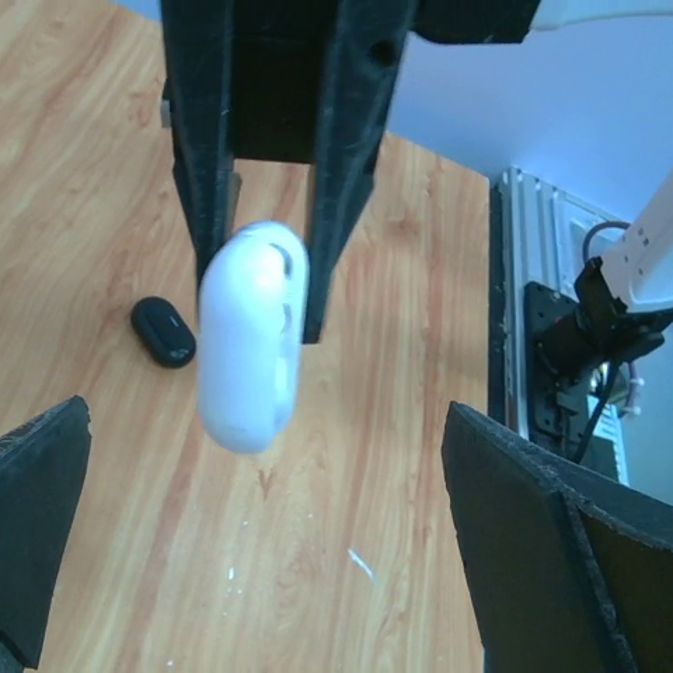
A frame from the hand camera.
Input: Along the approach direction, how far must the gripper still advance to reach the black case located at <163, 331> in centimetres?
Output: approximately 23.4 cm
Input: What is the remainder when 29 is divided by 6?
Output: The remainder is 5.
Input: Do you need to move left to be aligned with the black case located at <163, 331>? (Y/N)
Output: Y
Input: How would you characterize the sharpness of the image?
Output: Somewhat soft and slightly blurry
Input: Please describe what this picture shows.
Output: A glossy white rounded object is held between the dark fingers of a gripper above a wood-grain tabletop, with a small black object on the table and robotic equipment in the background.
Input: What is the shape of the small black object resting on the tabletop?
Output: An elongated, rounded oval
